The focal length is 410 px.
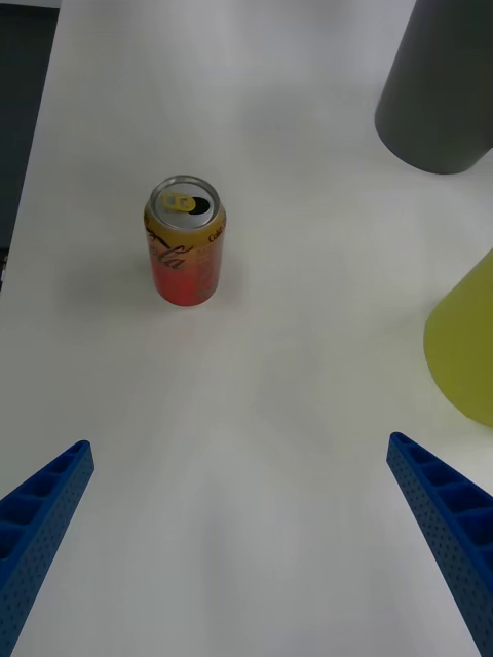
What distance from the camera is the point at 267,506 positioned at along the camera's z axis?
1.133ft

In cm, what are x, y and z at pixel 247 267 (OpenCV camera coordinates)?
(0.5, -6.9, 43.4)

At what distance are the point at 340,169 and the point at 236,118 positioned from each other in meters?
0.150

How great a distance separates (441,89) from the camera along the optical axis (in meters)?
0.435

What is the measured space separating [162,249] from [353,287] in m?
0.225

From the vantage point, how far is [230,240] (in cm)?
44.5

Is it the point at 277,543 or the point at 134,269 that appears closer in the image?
the point at 277,543

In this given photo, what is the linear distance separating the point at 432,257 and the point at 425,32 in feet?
0.776

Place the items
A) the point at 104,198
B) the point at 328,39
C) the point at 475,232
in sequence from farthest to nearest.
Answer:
the point at 328,39
the point at 475,232
the point at 104,198

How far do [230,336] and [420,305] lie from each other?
21.6cm

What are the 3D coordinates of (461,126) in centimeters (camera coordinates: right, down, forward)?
(25.0, -23.4, 45.5)

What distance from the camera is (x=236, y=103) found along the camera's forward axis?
20.93 inches

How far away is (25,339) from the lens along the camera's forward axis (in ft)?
1.199

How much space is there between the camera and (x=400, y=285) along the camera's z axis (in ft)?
1.483

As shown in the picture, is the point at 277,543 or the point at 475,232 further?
the point at 475,232

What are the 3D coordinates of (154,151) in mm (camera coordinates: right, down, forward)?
(-104, -215, 478)

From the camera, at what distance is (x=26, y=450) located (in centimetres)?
32.9

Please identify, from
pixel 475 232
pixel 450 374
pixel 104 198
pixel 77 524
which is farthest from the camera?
pixel 475 232

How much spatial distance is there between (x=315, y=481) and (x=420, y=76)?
450 millimetres

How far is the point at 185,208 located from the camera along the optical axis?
0.305 metres

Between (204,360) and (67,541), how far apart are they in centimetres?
18.4

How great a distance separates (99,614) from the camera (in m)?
0.295

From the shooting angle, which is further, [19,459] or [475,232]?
[475,232]
